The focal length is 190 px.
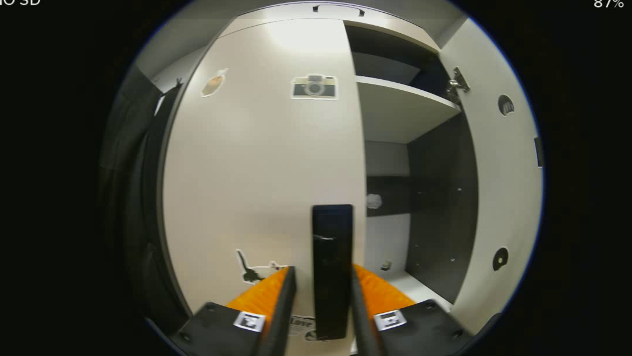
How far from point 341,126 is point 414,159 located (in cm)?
36.4

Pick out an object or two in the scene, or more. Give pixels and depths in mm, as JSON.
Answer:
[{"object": "cat sticker", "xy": [255, 272], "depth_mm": 138}, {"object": "lettered sticker", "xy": [302, 325], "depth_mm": 129}]

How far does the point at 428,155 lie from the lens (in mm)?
371

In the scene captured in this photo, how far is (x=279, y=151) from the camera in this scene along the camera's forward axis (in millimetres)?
154

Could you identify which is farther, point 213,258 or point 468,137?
point 468,137

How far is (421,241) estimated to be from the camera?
0.377m

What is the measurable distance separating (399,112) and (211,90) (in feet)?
0.987

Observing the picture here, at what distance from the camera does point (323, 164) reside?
15.2 cm

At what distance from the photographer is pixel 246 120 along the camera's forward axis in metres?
0.159

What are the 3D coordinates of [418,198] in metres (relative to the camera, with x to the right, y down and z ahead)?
(0.258, 0.056, 0.412)

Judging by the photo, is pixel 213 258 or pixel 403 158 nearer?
pixel 213 258

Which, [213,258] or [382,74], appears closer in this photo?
[213,258]

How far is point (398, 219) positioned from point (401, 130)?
265 millimetres

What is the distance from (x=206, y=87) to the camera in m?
0.169

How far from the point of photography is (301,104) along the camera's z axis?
161 mm

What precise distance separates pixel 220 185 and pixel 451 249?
0.397 m

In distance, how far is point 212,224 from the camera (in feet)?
0.474

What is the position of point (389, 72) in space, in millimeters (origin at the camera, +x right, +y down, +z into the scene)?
(179, -299, 365)
